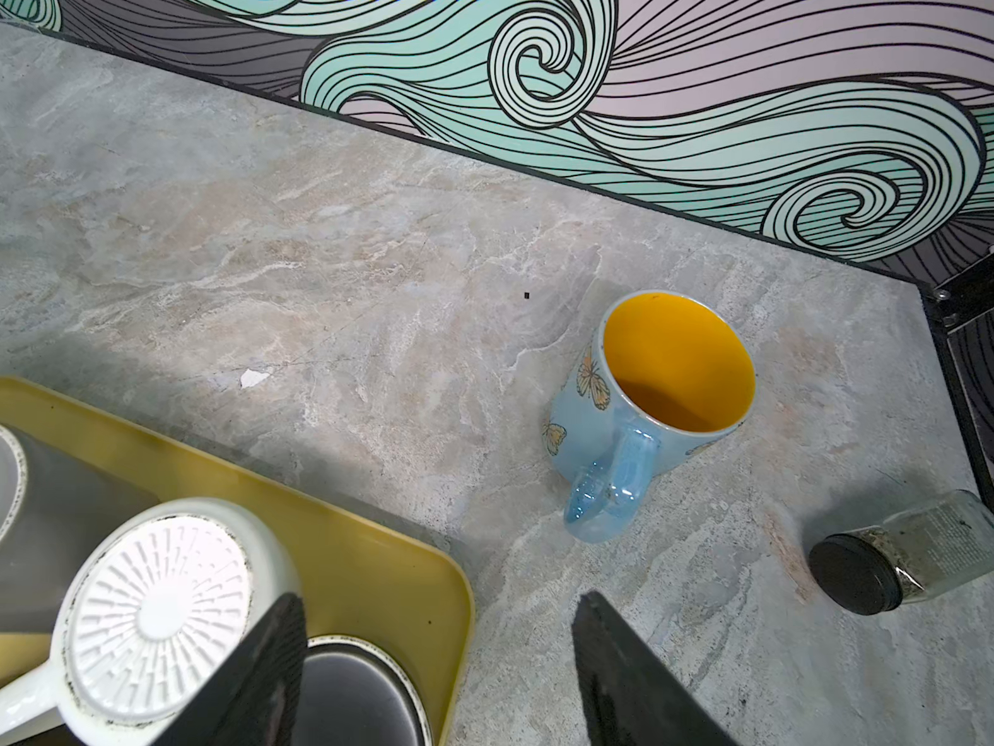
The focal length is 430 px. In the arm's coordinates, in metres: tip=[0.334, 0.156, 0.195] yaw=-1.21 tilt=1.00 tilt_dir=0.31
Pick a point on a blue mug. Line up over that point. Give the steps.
Blue mug: pixel (661, 343)
Where the gripper would land: (407, 632)
Gap right in the image ≈ 0.154 m
Gap up in the image ≈ 0.147 m
Image right, in the arm's axes = (cos(yaw), sin(yaw)) = (cos(-1.21), sin(-1.21)) = (0.353, -0.936)
Image up, in the arm's axes = (-sin(yaw), cos(yaw)) = (0.936, 0.353)
Move = gap right · image right + gap up · image up = 0.154 · (0.353, -0.936) + 0.147 · (0.936, 0.353) = (0.192, -0.092) m
Goal = tip + move = (0.334, 0.156) + (0.192, -0.092) = (0.526, 0.064) m
Length of the move = √(0.192² + (-0.092)²) = 0.213 m
Lined up to begin with (within 0.02 m)? 0.213 ≥ 0.02, so no
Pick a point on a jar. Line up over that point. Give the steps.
Jar: pixel (888, 563)
Where the gripper would land: (407, 632)
Gap right in the image ≈ 0.284 m
Gap up in the image ≈ 0.032 m
Image right, in the arm's axes = (cos(yaw), sin(yaw)) = (cos(-1.21), sin(-1.21)) = (0.353, -0.936)
Image up, in the arm's axes = (-sin(yaw), cos(yaw)) = (0.936, 0.353)
Move = gap right · image right + gap up · image up = 0.284 · (0.353, -0.936) + 0.032 · (0.936, 0.353) = (0.130, -0.255) m
Goal = tip + move = (0.334, 0.156) + (0.130, -0.255) = (0.464, -0.099) m
Length of the move = √(0.130² + (-0.255)²) = 0.286 m
Lined up to begin with (within 0.02 m)? 0.286 ≥ 0.02, so no
